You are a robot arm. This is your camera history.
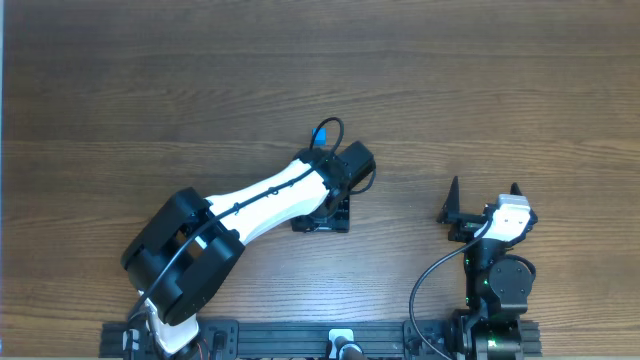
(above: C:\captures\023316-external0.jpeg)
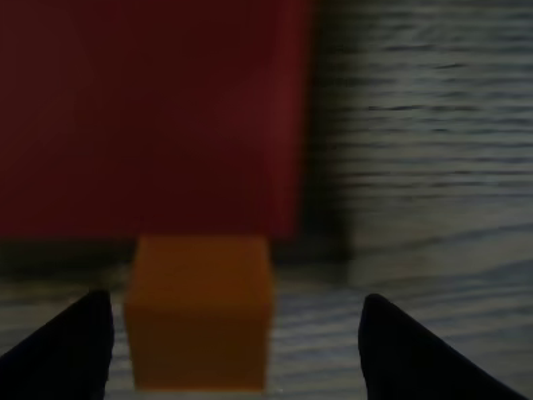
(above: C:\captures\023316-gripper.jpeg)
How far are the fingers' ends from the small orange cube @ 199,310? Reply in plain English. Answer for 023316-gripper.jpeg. From the end effector fingertips to the small orange cube @ 199,310 it is 2.4 cm.
